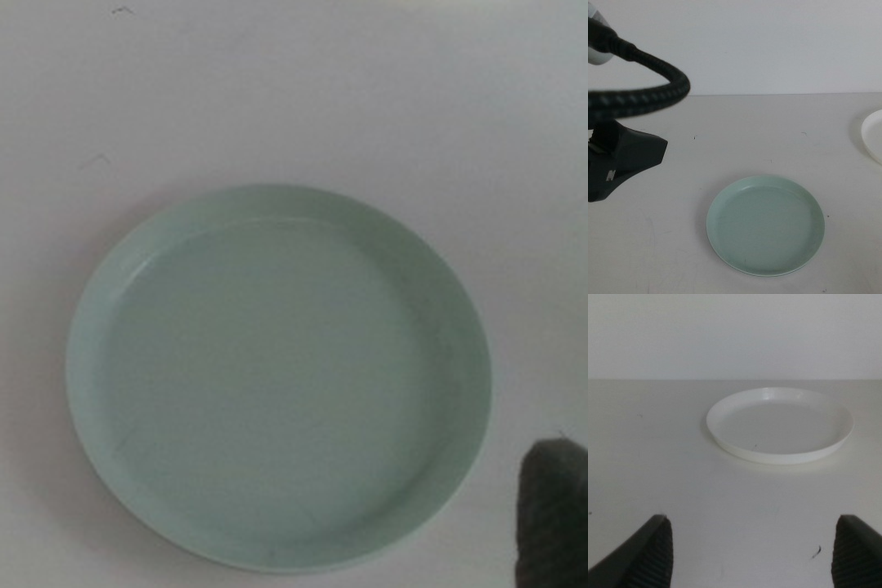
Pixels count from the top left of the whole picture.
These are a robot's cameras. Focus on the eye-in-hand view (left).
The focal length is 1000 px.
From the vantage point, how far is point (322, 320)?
48.9cm

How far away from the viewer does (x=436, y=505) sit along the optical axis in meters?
0.429

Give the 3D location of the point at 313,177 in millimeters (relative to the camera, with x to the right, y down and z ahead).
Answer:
(11, -63, 544)

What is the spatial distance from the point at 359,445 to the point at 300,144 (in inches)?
7.27

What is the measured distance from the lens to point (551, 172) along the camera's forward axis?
0.553 meters

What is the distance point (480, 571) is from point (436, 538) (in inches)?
0.85

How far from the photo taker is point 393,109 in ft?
1.884

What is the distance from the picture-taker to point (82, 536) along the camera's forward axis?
424 mm

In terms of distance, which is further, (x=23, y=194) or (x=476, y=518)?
(x=23, y=194)

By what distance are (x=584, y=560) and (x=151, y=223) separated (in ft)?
1.351

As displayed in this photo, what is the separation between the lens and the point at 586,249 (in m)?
0.527

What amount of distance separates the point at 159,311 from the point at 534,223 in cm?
20.1

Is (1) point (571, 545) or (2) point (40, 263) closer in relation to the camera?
(1) point (571, 545)

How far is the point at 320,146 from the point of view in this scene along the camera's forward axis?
1.823 ft

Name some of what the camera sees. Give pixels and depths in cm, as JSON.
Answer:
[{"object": "green bowl", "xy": [280, 375], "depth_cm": 47.0}]

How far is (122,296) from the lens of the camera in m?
0.489

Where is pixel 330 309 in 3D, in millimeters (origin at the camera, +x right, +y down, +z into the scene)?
(18, 8, 493)

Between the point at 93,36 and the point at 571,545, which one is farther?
the point at 93,36
